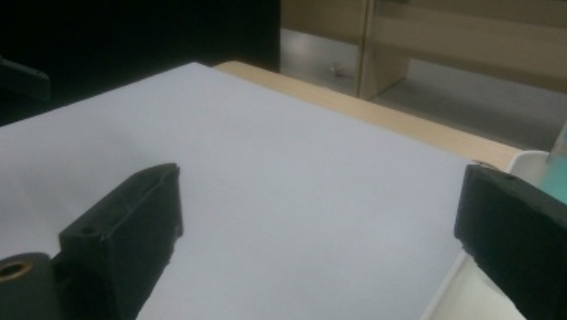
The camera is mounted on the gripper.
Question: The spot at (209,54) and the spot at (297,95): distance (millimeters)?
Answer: 1105 mm.

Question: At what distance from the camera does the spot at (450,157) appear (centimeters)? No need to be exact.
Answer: 39 cm.

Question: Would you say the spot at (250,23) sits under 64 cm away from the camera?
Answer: No.

